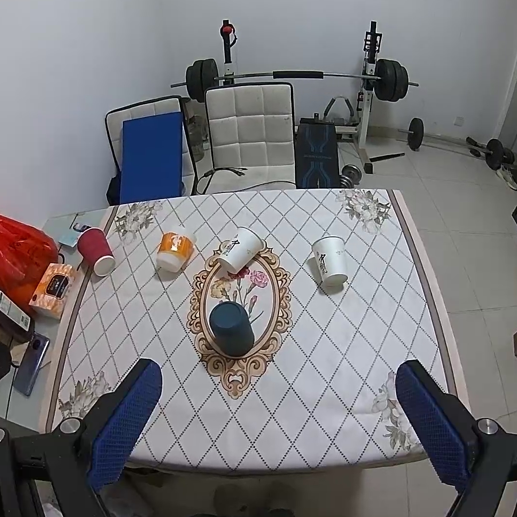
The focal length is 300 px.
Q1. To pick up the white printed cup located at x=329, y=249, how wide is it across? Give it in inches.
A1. Approximately 2.3 in

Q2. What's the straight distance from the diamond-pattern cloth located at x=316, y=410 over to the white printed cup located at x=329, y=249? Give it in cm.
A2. Approximately 30.9 cm

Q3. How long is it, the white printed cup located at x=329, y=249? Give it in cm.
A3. Approximately 10.0 cm

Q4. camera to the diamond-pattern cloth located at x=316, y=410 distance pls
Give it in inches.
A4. Approximately 18.5 in

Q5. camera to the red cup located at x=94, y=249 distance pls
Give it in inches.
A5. Approximately 24.3 in

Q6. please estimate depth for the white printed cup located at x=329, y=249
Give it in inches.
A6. Approximately 23.4 in

